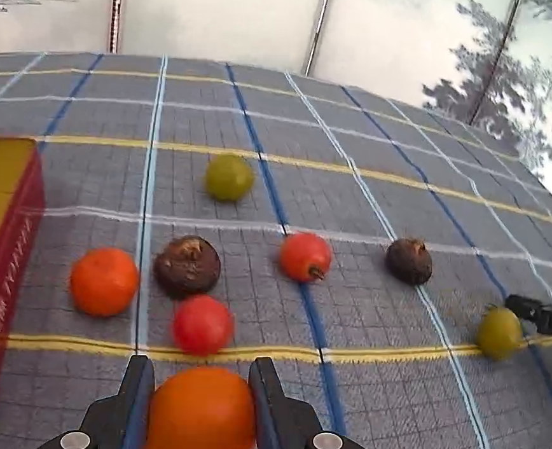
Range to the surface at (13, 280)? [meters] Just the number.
0.173
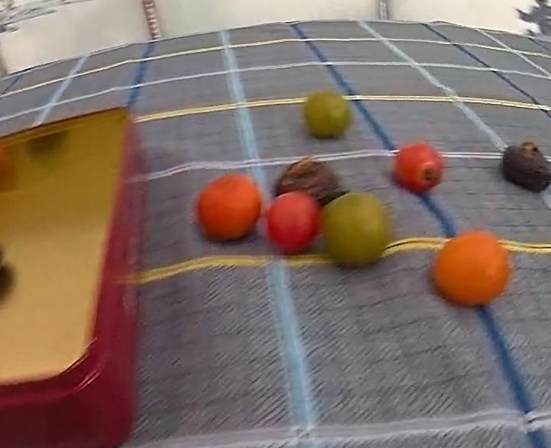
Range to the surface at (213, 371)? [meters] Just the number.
0.201
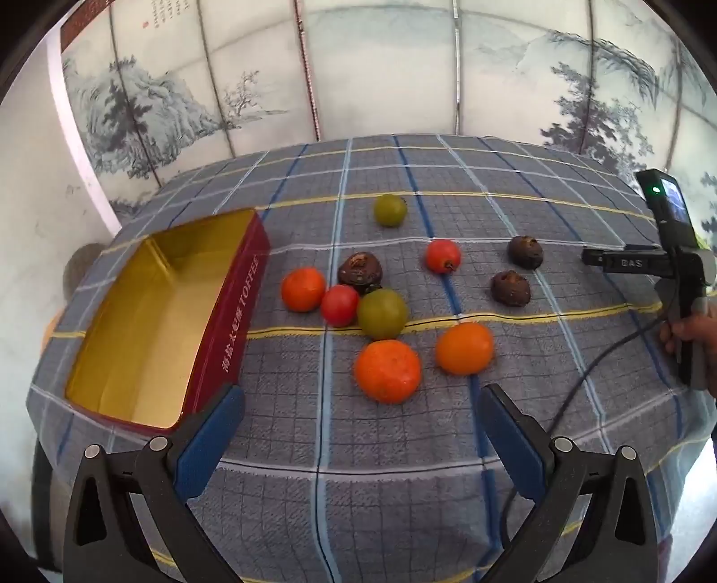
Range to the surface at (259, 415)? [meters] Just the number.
0.186
